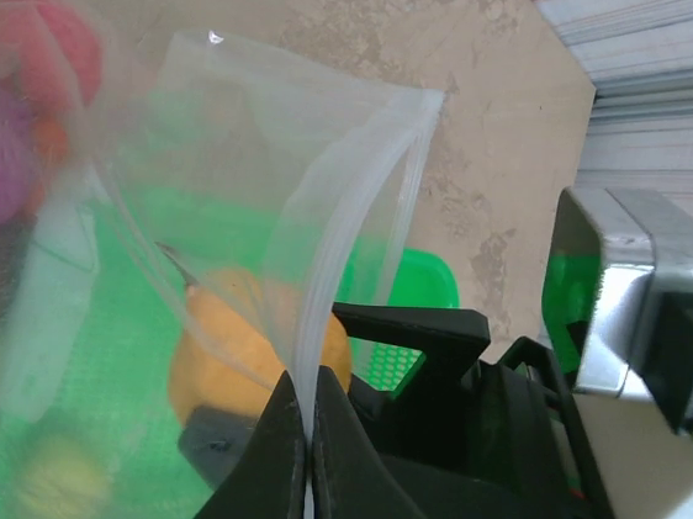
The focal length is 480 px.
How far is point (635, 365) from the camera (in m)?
0.10
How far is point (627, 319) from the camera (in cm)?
10.2
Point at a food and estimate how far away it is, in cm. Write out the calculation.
Pixel: (64, 485)
Endpoints: (19, 479), (110, 479)
Size in pixels = 110 - 19 = 91 px
Actual size ≈ 5.5 cm
Depth = focal length * actual size / size in pixels = 480 * 5.5 / 91 = 29.0 cm
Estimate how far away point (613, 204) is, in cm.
11.8
